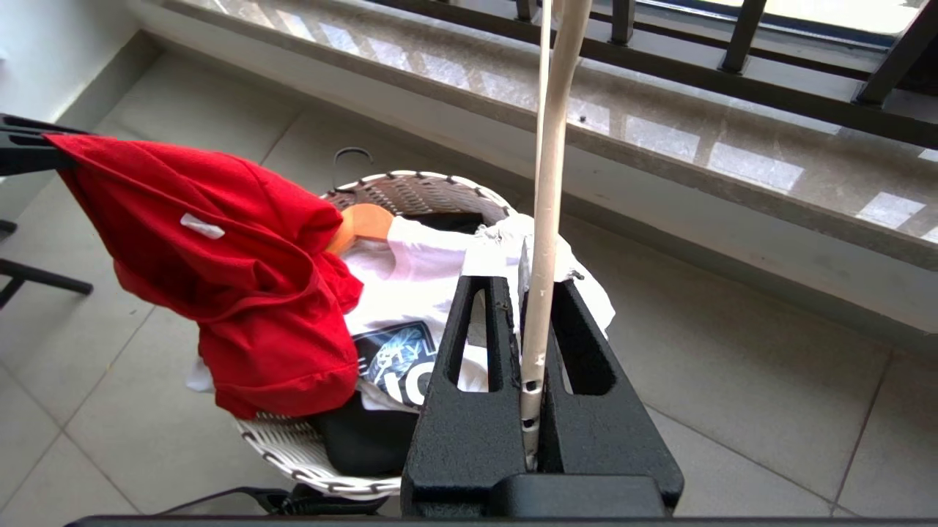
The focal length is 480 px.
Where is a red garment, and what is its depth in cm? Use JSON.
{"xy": [265, 290], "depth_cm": 41.9}
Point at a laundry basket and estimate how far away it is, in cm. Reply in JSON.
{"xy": [412, 192], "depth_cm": 56.2}
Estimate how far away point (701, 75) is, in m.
0.513
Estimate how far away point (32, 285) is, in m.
1.109
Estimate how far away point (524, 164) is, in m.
0.761
